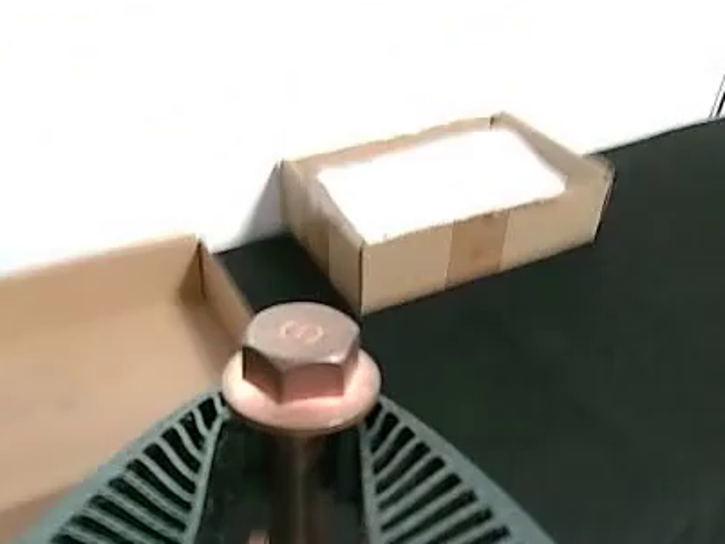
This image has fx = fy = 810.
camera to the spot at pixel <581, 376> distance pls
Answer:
442 mm
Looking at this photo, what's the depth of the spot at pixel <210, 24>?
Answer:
447 mm
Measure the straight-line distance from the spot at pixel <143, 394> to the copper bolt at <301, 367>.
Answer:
332 mm
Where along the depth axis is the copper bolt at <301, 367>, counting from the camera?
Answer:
105 mm
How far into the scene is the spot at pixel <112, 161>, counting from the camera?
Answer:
461 mm
